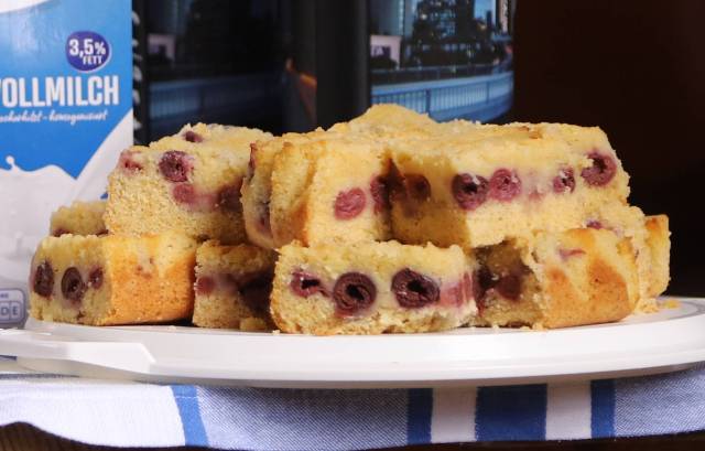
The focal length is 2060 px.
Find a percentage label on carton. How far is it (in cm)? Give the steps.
Pixel: (87, 51)
Edge pixels: (66, 44), (109, 57)
Span in pixels = √((109 − 66)² + (57 − 44)²) = 45 px
Actual span ≈ 2.2 cm
Distance = focal length × actual span / span in pixels = 2060 × 2.2 / 45 = 100.7 cm
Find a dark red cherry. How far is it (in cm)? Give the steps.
Pixel: (414, 289)
Edge pixels: (392, 281), (438, 297)
Span in pixels = √((438 − 392)² + (297 − 281)²) = 49 px
Actual span ≈ 2.0 cm
Distance = focal length × actual span / span in pixels = 2060 × 2.0 / 49 = 84.1 cm
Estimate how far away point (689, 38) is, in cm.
120.9
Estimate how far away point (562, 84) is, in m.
1.214
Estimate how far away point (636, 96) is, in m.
1.224
